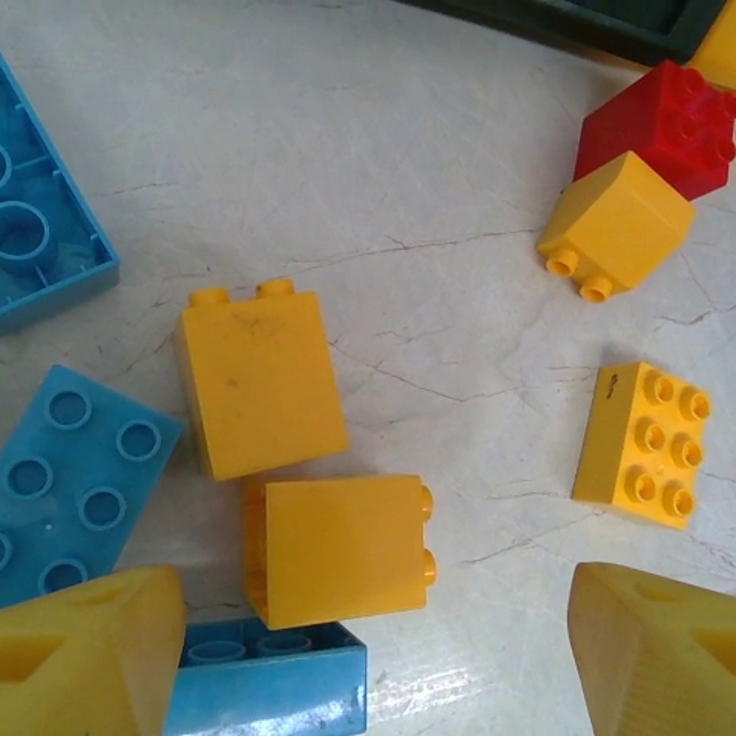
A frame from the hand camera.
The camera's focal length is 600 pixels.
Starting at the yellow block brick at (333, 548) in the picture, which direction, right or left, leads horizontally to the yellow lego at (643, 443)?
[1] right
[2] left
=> 1
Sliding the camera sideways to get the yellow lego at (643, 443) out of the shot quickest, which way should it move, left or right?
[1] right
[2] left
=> 2
